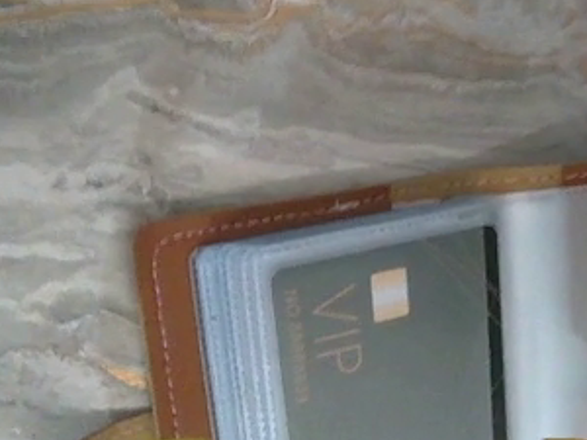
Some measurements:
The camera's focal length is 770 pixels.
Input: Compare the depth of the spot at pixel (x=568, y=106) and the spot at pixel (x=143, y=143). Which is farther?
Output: the spot at pixel (x=568, y=106)
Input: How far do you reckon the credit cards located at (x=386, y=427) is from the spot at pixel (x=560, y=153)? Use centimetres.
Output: 8.1cm
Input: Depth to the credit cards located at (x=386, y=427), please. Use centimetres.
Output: 17.2cm
